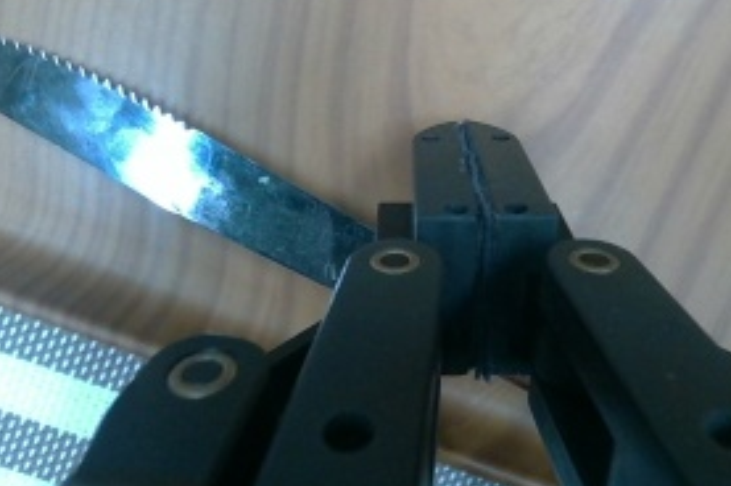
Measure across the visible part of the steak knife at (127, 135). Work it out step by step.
Real span ≈ 1.5 cm
Opposite edges: (106, 173), (147, 102)
Span in the image = √((147 - 106)² + (173 - 102)²) = 82 px
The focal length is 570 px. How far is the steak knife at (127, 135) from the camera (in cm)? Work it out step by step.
Depth = focal length × real span / span in the image = 570 × 1.5 / 82 = 10.4 cm
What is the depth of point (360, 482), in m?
0.045
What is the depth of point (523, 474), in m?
0.106
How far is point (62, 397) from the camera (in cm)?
11.0
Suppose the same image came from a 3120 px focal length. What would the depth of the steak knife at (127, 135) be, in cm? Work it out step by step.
Depth = focal length × real span / span in the image = 3120 × 1.5 / 82 = 57.1 cm
